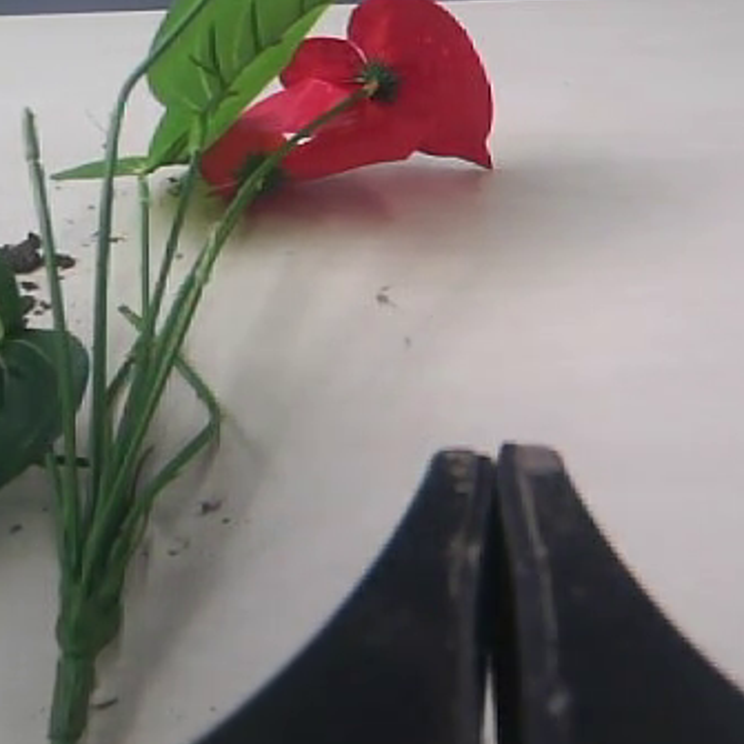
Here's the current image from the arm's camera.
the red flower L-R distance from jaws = 4 centimetres left.
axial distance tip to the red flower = 37 centimetres.
